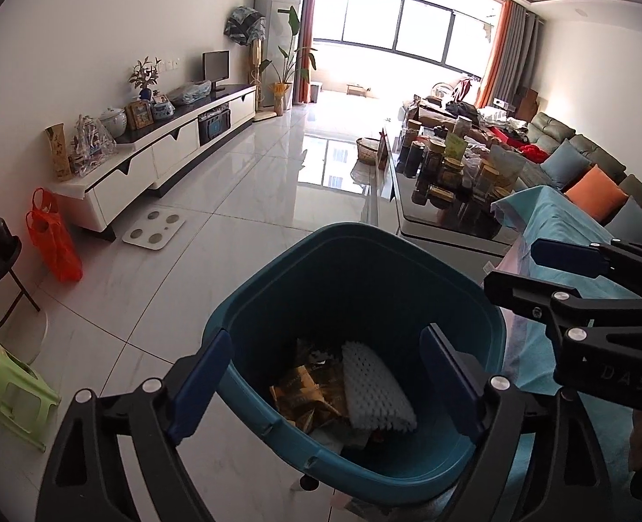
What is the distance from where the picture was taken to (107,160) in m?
0.958

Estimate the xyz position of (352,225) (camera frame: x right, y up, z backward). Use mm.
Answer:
(29, 32, -244)

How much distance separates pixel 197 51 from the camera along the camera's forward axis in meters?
1.578

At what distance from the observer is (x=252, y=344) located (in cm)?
19.8

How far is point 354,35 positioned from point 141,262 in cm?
488.1

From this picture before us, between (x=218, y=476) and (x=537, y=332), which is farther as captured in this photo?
(x=218, y=476)

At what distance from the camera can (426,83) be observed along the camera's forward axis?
381.1cm

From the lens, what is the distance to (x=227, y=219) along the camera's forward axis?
1.296 meters

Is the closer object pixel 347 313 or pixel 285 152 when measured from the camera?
pixel 347 313

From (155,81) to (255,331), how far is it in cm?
188.2

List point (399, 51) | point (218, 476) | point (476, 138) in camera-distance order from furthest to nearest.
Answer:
point (399, 51) > point (476, 138) > point (218, 476)

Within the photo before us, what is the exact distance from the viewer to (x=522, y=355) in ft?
0.475

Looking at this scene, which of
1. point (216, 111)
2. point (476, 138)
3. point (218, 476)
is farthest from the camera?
point (476, 138)

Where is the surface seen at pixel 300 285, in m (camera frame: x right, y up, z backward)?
(-0.018, -0.022, -0.234)

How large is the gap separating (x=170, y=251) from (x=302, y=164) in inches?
44.83

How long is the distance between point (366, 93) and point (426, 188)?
167.50 inches

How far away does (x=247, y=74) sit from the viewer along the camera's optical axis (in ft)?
8.016

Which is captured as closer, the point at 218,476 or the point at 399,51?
the point at 218,476

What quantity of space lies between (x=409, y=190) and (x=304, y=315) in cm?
76.8

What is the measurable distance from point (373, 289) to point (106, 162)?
4.532 ft

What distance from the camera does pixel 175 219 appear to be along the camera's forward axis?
1.248 m

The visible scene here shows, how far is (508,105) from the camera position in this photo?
2336mm

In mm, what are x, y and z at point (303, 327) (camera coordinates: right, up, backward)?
(-18, -67, -270)
